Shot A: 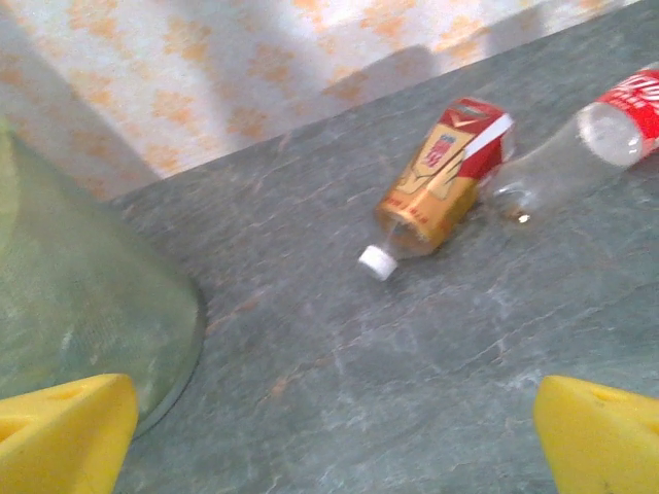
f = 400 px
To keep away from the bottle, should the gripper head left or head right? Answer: Left.
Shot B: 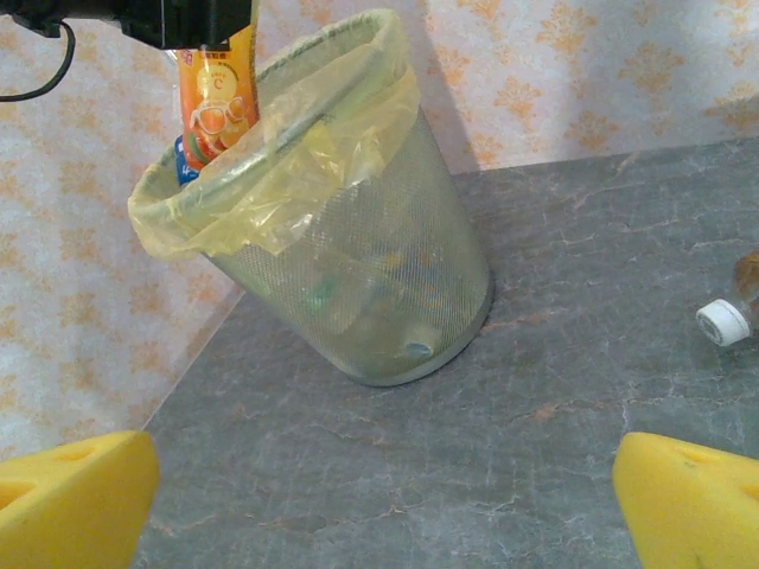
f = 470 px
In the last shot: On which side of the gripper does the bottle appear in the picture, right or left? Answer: Right.
